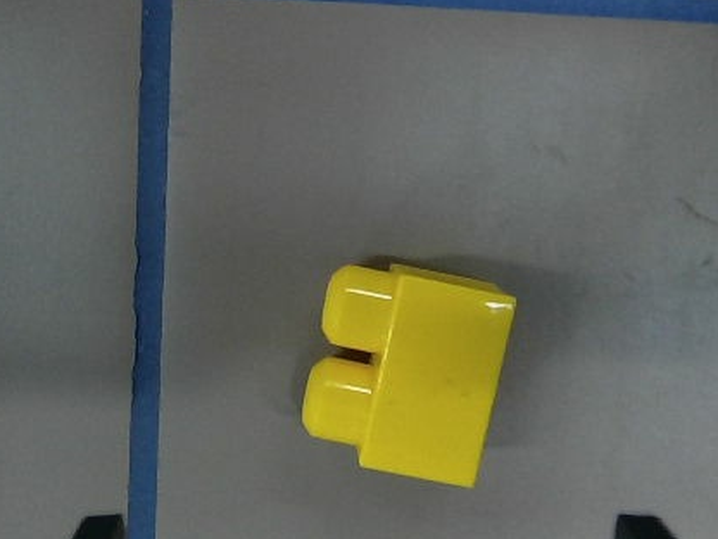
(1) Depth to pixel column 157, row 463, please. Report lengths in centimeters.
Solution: 27.8 centimeters
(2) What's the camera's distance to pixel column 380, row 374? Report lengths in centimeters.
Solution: 24.9 centimeters
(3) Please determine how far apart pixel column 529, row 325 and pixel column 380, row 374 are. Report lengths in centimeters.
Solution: 6.2 centimeters
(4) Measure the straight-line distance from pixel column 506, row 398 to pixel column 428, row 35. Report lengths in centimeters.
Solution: 12.7 centimeters
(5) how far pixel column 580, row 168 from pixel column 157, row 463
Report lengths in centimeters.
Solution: 17.7 centimeters
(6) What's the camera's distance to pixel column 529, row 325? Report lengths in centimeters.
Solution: 28.1 centimeters
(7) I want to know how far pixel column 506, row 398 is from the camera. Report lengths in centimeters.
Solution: 28.4 centimeters
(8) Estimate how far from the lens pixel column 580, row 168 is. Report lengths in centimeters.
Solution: 27.4 centimeters
